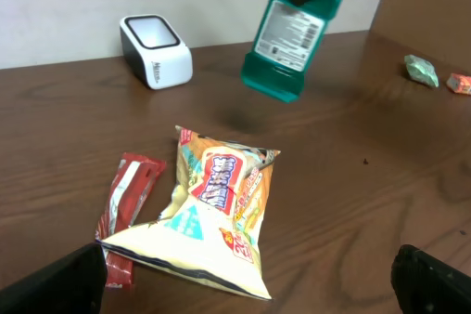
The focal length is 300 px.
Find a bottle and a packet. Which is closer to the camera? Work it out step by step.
Bottle: at (301, 9), depth ≈ 29.4 cm
Packet: at (198, 243), depth ≈ 23.1 cm
Comparison: 23.1 < 29.4
Answer: packet
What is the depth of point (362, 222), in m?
0.354
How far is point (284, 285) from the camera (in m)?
0.280
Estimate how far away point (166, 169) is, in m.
0.375
